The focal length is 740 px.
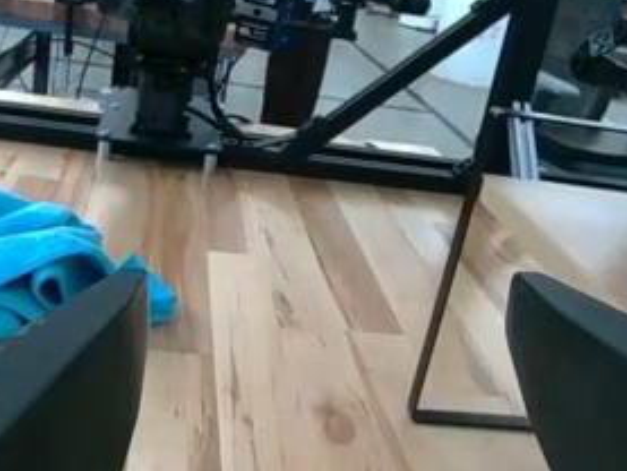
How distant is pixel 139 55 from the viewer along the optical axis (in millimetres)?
711

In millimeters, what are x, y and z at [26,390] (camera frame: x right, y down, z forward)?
(-27, 14, 68)

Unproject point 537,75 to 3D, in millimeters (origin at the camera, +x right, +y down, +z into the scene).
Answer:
(238, -171, 782)

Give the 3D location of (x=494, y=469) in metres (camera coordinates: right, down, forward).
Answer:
(0.096, 0.124, 0.404)

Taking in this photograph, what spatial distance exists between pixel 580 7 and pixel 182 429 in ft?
8.822

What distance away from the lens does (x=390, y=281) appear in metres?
0.590

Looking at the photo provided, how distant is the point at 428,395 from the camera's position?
0.456m

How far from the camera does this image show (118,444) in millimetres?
93

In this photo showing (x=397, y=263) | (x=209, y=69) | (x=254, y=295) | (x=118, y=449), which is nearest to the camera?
(x=118, y=449)

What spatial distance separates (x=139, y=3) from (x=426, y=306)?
36.3 cm

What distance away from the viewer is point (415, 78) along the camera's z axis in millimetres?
762

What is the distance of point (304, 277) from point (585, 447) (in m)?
0.481

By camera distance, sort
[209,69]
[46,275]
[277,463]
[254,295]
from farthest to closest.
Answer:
1. [209,69]
2. [254,295]
3. [46,275]
4. [277,463]

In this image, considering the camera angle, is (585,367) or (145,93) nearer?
(585,367)

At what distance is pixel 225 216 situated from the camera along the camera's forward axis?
0.649 metres

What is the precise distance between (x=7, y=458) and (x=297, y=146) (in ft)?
2.396

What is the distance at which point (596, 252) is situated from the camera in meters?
0.300

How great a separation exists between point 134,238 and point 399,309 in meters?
0.210

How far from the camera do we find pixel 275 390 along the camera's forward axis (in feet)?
1.404

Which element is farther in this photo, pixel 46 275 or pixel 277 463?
pixel 46 275

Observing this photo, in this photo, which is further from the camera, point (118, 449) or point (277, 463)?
point (277, 463)

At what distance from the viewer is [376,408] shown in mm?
433

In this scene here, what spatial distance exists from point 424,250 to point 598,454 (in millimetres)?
581
